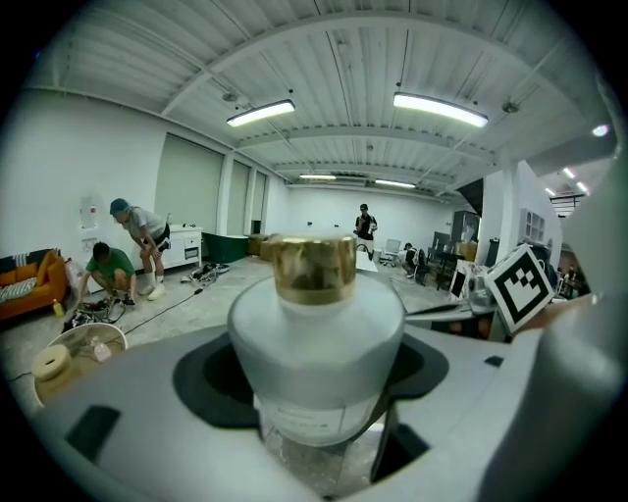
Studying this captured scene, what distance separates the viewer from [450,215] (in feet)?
13.111

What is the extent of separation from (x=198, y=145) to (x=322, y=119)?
2.516 metres

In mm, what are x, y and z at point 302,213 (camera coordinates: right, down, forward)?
(-445, -1423, 5437)

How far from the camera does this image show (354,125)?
200.3cm

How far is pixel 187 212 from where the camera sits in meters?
2.372

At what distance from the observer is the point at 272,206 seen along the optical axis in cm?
487.2

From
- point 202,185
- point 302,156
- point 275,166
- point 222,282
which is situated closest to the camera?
point 222,282

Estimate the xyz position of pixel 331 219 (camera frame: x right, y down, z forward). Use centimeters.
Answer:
(58.9, -113.8, 516.4)

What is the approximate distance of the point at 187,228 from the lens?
2032mm

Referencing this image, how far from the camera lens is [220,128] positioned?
2178 millimetres

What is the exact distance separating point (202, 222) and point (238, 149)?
188.0 centimetres

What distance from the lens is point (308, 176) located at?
4.379 metres

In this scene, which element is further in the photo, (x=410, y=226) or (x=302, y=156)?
(x=410, y=226)

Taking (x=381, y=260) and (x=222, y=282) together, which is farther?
(x=381, y=260)

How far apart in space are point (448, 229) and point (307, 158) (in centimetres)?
521.0

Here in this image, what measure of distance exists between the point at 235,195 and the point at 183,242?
81.96 inches

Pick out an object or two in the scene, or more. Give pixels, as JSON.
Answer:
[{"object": "gold cap", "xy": [315, 267]}]

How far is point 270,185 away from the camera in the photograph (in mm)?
4577
